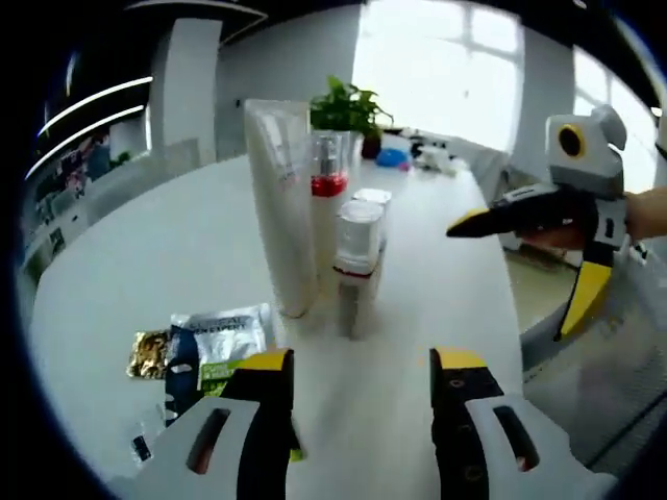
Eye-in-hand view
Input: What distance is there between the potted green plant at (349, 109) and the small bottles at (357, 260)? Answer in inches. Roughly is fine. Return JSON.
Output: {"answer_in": 34}
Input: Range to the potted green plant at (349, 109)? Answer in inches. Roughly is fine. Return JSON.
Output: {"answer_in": 30}
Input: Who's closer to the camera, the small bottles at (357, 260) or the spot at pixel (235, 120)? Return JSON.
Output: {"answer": "small bottles at (357, 260)"}
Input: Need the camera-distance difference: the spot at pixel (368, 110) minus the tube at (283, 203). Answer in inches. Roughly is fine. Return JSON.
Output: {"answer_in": 26}
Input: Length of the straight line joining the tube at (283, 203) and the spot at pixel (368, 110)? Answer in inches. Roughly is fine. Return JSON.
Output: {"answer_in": 35}
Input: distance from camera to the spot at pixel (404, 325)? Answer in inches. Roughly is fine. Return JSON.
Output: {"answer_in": 8}
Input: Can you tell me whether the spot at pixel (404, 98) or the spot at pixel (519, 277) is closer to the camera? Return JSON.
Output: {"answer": "spot at pixel (519, 277)"}
